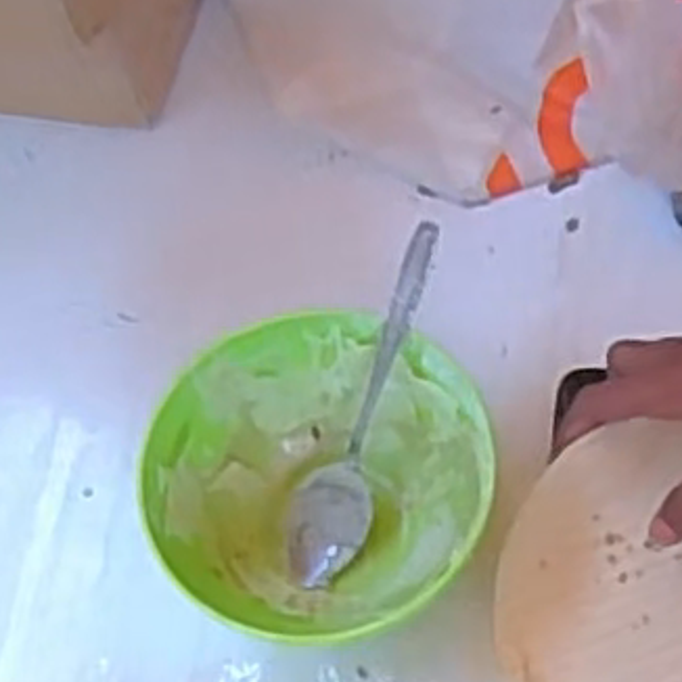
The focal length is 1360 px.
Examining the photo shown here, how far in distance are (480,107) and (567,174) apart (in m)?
0.062

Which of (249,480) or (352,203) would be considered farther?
(352,203)

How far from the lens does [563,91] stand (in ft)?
2.350

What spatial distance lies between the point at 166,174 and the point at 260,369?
164mm

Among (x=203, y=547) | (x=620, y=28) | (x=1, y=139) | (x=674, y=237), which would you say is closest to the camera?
(x=620, y=28)

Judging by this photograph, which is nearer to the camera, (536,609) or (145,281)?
(536,609)

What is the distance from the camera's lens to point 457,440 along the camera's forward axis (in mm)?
606

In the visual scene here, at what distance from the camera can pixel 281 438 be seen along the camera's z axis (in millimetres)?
649

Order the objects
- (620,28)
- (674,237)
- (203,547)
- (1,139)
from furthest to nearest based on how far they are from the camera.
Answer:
1. (1,139)
2. (674,237)
3. (203,547)
4. (620,28)

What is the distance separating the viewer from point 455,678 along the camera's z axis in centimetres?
59.5

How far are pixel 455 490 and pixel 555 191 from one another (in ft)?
0.596

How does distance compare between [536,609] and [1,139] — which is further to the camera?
[1,139]

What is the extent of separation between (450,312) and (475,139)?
10.2 cm

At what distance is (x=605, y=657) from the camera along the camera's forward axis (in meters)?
0.578

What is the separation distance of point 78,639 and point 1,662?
0.126 feet

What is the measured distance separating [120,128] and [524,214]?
0.224m

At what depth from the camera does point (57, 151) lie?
756 millimetres

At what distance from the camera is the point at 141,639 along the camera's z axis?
62.8cm

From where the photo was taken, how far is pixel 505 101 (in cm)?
72.9

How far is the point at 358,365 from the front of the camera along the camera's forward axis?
622 millimetres

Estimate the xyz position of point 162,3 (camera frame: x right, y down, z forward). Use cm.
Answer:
(-9.0, -17.1, 72.0)

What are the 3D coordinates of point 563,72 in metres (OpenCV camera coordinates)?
(0.116, -0.138, 0.714)

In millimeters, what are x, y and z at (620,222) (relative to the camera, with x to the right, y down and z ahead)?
(142, -60, 693)
